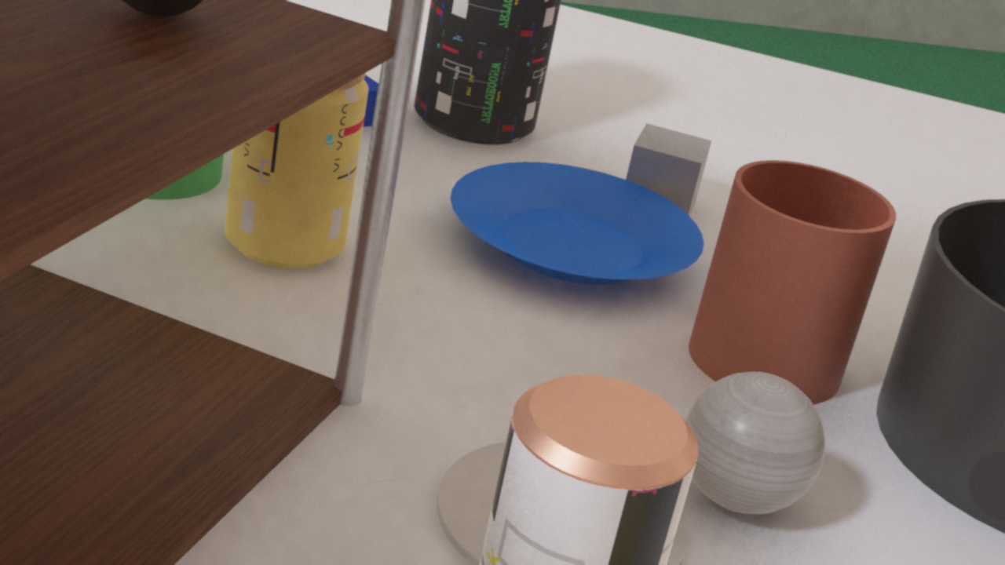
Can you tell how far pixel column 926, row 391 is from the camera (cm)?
That's 66.4 cm.
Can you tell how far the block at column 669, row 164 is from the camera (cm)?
That's 86.0 cm.
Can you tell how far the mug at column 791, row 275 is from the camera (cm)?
That's 67.8 cm.
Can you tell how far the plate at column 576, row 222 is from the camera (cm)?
That's 84.1 cm.
